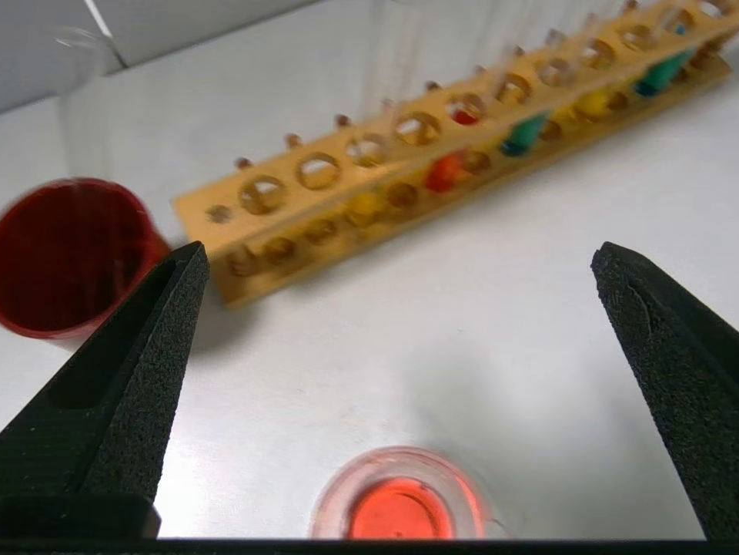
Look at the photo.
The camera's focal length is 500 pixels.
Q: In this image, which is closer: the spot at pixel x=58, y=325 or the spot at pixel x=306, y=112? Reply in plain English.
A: Closer: the spot at pixel x=58, y=325
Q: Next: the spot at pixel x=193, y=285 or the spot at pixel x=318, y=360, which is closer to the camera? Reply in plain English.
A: The spot at pixel x=193, y=285 is closer to the camera.
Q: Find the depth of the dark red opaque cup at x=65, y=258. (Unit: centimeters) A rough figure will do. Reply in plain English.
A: Roughly 27 centimeters.
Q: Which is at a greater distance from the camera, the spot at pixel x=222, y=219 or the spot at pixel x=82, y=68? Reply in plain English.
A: The spot at pixel x=82, y=68, it's more distant.
